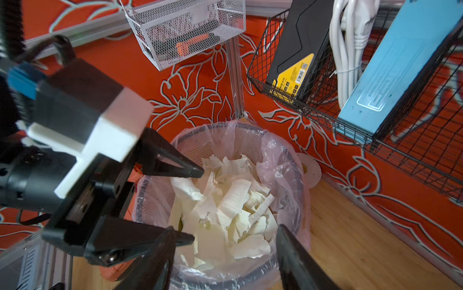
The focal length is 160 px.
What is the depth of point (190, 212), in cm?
28.7
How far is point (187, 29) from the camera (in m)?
0.350
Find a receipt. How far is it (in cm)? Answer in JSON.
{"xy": [230, 206], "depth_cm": 26.2}
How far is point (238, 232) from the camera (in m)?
0.250
